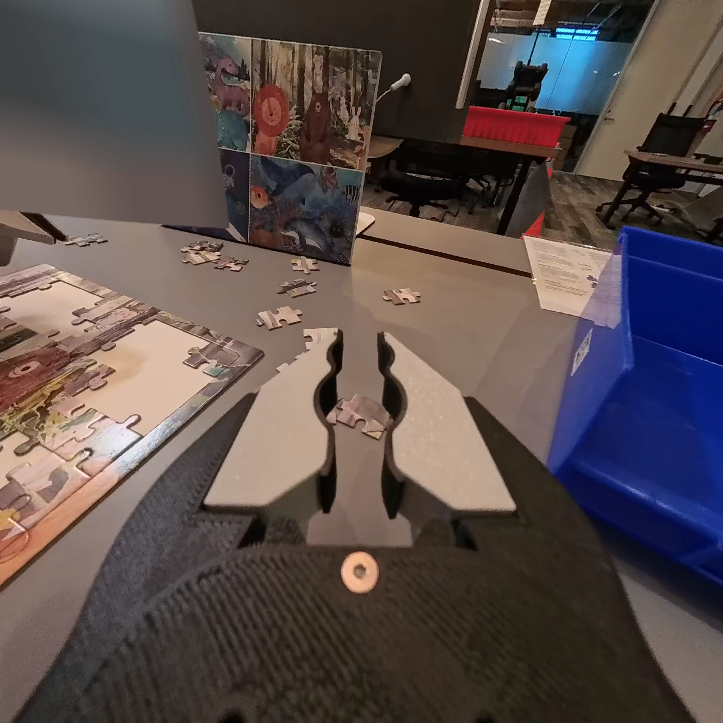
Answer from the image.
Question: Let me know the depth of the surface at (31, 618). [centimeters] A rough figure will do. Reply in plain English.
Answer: About 13 centimeters.

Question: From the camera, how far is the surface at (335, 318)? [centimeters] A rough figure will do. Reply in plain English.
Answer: The depth is 32 centimeters.

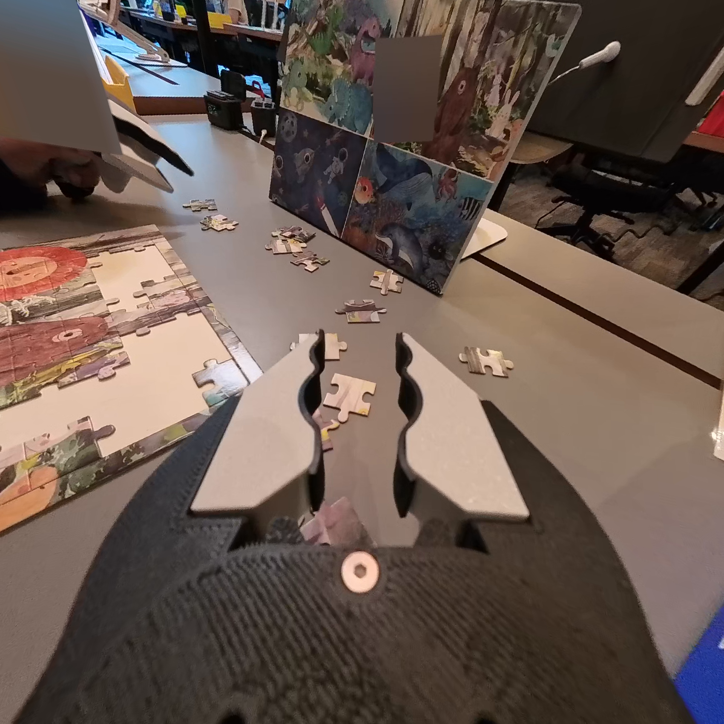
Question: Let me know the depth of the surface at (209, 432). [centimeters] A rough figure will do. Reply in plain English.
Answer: About 8 centimeters.

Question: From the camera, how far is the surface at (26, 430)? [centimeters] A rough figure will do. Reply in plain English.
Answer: The depth is 19 centimeters.

